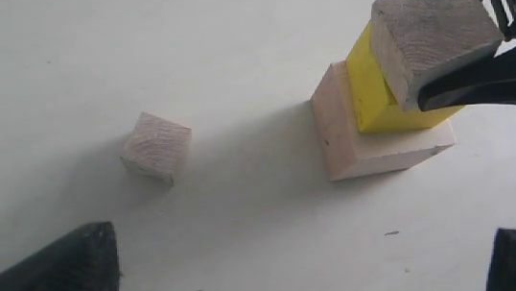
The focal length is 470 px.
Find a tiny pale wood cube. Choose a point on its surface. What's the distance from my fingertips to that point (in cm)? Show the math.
Where the fingertips would meet: at (311, 260), depth ≈ 12.0 cm
Tiny pale wood cube: at (156, 146), depth ≈ 34.7 cm
Ahead = object depth - fingertip depth = 34.7 - 12.0 = 22.7 cm
Right of the fingertips ≈ -11.0 cm
Down from the fingertips ≈ -2.3 cm
Total distance = √(ahead² + right² + down²) = √(22.7² + (-11.0)² + (-2.3)²) = 25.3 cm
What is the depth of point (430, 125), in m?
0.336
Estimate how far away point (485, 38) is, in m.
0.227
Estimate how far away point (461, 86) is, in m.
0.236
